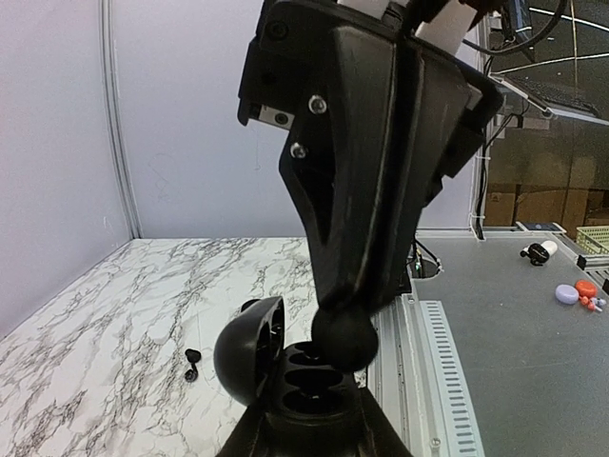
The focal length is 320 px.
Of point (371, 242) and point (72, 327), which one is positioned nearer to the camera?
point (371, 242)

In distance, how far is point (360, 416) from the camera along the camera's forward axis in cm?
7.1

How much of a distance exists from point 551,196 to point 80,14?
316.2 cm

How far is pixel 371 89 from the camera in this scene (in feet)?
0.254

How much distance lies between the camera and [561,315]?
421mm

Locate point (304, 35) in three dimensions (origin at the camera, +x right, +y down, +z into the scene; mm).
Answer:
(-2, -64, 90)

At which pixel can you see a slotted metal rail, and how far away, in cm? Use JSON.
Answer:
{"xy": [430, 354], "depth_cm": 39.9}

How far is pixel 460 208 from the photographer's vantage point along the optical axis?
0.769 m

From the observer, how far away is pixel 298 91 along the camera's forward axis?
0.116 metres

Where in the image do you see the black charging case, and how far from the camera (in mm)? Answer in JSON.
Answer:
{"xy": [303, 383], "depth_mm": 82}

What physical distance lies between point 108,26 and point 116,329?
0.876m

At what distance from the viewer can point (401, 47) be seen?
86 millimetres

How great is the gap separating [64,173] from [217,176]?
1.405 ft

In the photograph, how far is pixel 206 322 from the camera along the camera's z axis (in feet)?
1.659

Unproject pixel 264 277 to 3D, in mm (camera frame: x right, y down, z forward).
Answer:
(-93, 85, 635)

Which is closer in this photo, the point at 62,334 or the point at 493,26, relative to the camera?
the point at 62,334

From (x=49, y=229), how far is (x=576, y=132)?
326.5 cm

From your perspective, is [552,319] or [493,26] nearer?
[552,319]

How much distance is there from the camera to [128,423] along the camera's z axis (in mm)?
307
